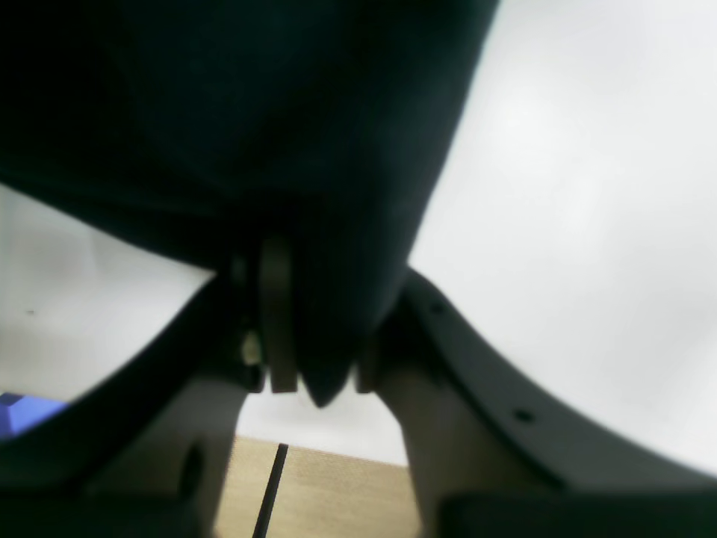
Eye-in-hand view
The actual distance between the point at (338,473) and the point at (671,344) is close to 1.023 m.
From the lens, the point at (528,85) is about 0.111 m away.
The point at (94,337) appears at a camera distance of 0.127 m.
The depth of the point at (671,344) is 0.130 m.
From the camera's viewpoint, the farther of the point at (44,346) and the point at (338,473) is the point at (338,473).
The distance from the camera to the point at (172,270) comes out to 0.119 m.
